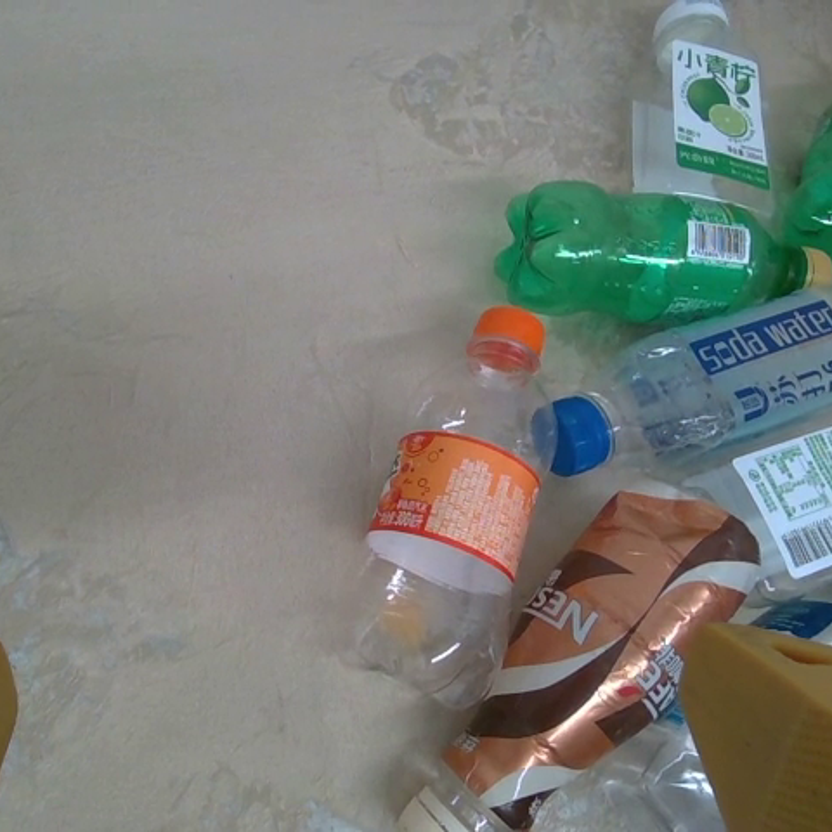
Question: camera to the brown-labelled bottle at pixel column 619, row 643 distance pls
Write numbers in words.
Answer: twenty-three centimetres

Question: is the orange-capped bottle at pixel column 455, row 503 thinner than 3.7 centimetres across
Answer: nope

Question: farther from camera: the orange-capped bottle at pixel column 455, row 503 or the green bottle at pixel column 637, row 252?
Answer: the green bottle

